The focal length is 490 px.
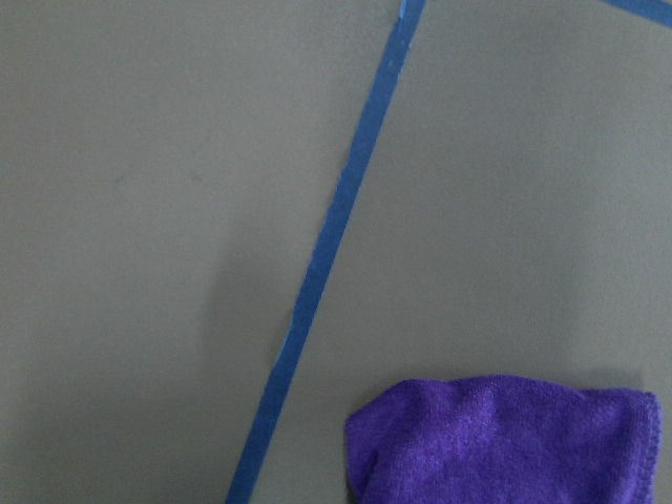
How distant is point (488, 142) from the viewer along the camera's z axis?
0.714 ft

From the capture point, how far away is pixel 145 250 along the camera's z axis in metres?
0.211

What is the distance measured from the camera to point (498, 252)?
0.219m

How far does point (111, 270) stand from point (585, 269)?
0.211 metres

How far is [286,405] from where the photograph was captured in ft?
0.709

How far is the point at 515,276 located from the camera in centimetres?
22.0

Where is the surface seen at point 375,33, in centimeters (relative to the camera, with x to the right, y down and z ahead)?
(1.7, -9.6, 21.4)

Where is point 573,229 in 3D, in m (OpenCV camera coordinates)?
(0.108, -0.010, 0.221)

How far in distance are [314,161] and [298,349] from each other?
0.084m

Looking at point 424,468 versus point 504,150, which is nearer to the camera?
point 424,468

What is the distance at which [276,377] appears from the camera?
216 mm

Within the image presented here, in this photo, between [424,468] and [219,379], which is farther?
[219,379]

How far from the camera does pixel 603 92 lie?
22.0 cm

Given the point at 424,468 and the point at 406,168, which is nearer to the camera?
the point at 424,468

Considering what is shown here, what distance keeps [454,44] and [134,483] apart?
0.240 meters

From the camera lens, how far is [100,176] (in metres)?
0.209

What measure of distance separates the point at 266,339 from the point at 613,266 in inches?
6.36

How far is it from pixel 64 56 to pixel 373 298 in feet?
0.556

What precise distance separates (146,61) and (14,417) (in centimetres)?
16.5

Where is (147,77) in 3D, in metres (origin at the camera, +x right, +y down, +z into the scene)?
(-0.082, -0.075, 0.209)

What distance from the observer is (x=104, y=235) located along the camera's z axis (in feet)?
0.690
